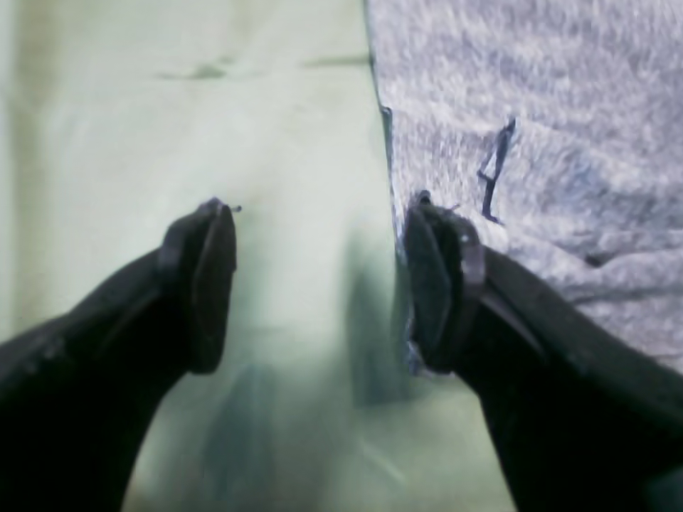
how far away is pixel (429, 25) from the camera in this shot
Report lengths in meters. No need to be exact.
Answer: 0.21 m
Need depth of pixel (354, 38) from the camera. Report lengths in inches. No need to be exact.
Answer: 8 in
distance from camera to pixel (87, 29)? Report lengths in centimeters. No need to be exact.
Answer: 21 cm
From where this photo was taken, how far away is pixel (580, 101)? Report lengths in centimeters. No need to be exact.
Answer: 20 cm
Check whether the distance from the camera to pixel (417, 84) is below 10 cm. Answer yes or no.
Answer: no
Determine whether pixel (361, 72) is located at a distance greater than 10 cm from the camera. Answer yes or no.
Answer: yes
